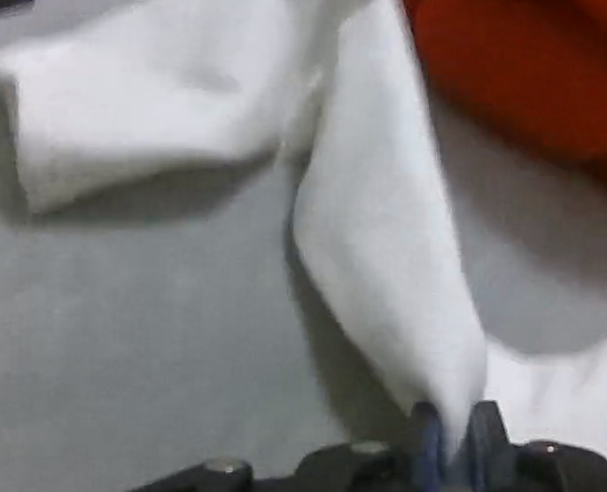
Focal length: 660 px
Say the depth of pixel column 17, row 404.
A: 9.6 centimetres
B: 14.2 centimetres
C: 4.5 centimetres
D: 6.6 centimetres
B
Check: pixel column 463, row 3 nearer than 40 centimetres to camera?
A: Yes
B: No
A
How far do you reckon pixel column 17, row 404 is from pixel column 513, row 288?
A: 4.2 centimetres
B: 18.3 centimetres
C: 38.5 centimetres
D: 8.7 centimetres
B
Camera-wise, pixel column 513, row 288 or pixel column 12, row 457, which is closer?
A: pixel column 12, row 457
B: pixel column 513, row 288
A
